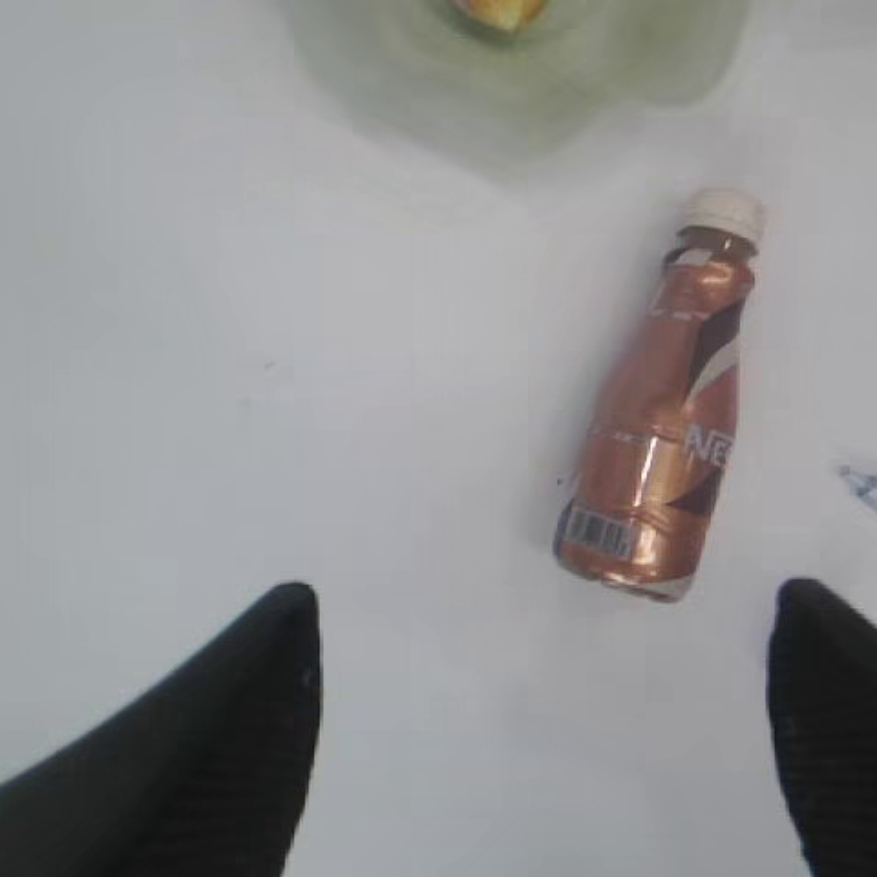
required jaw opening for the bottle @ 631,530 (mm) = 50
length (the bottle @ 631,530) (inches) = 6.3
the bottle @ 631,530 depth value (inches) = 13.1
